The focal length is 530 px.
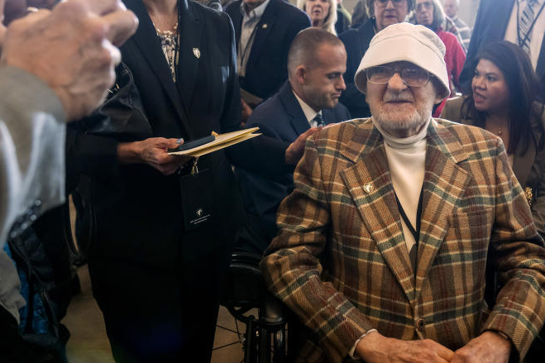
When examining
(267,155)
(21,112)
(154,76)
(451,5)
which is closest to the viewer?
(21,112)

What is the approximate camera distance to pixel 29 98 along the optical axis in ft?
1.84

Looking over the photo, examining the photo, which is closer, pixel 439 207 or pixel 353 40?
pixel 439 207

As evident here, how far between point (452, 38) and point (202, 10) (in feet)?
10.4

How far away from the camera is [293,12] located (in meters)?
3.63

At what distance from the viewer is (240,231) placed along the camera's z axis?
2.61 m

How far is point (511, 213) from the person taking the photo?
1.71 m

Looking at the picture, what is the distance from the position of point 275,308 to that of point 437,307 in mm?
497

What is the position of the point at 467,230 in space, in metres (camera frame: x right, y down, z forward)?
(0.61, 0.15, 1.67)

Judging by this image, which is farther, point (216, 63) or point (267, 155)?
point (267, 155)

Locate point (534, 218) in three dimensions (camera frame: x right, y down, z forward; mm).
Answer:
(1245, 176, 2526)

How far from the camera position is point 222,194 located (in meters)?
1.79

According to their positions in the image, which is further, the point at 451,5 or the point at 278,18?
the point at 451,5

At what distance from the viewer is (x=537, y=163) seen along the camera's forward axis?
103 inches

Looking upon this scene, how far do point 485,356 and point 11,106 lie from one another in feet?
4.61

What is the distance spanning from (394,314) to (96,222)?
0.97 meters

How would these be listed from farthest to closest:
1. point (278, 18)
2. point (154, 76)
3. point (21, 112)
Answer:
point (278, 18) → point (154, 76) → point (21, 112)

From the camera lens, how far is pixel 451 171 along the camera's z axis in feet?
5.68

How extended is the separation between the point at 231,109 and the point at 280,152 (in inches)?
15.2

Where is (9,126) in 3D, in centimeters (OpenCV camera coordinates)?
(-27, -6, 53)

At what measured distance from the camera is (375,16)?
3.70 metres

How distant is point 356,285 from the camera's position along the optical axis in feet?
5.62

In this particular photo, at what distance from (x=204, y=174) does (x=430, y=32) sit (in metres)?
0.96
